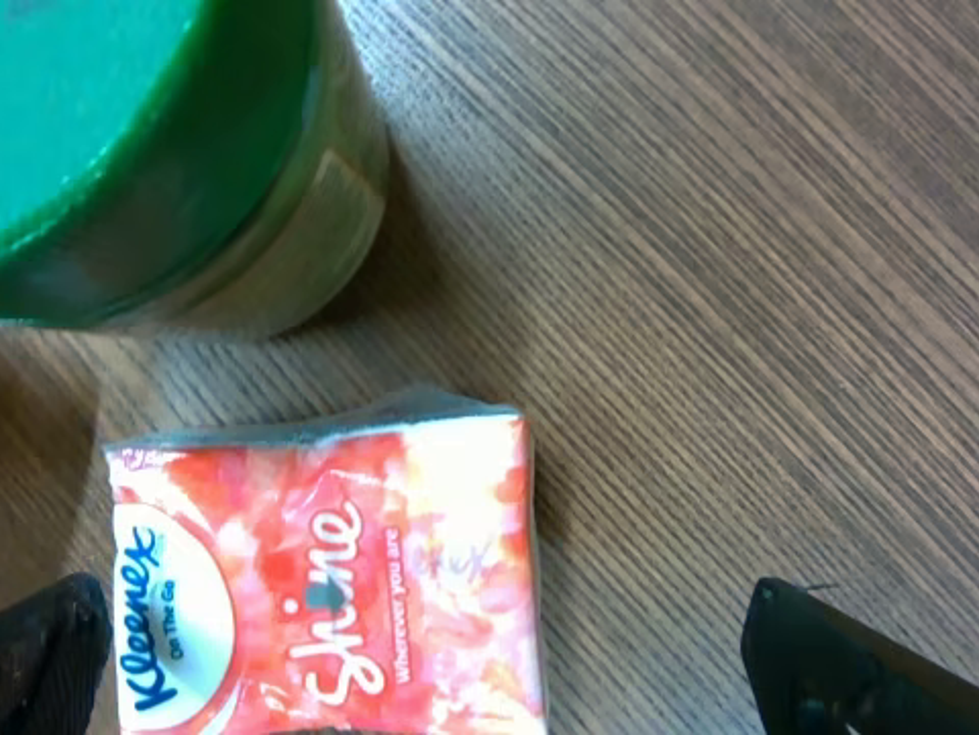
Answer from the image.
> Determine whether the small red packet is within 39 millimetres of the end-effector fingertips.
Yes
